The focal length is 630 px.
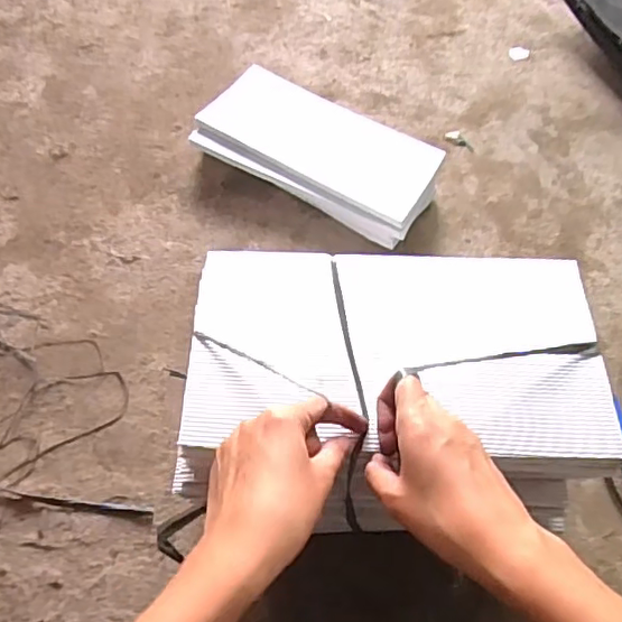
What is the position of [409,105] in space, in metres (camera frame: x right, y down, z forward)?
(0.134, -0.280, 0.852)

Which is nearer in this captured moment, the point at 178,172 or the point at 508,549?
the point at 508,549

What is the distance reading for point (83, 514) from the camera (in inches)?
22.90

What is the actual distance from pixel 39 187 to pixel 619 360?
69.2cm

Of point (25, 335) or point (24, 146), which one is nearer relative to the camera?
point (25, 335)

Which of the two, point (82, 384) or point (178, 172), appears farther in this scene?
point (178, 172)

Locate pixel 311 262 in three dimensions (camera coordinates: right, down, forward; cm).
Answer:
(0.0, -3.7, 48.3)

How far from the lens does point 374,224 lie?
71.9cm

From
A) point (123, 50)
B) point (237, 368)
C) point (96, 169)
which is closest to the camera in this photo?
point (237, 368)

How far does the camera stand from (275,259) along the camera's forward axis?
485 millimetres

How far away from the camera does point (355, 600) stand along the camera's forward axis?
55.7cm

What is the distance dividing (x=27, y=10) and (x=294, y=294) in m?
0.78

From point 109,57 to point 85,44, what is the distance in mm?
52

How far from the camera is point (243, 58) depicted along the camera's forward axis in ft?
2.93

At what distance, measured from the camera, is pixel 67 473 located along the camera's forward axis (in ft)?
1.96

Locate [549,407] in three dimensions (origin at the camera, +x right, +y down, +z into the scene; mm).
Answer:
(161, 65, 435)

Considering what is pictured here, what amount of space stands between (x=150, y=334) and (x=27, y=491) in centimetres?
18.8

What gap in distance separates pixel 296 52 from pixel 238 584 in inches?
31.00

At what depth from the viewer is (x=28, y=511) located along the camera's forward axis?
0.58m

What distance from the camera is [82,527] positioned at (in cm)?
57.7

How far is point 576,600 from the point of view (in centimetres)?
29.3

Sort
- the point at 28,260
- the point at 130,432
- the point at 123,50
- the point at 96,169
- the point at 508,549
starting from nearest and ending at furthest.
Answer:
the point at 508,549
the point at 130,432
the point at 28,260
the point at 96,169
the point at 123,50

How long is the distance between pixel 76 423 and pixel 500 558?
1.459ft
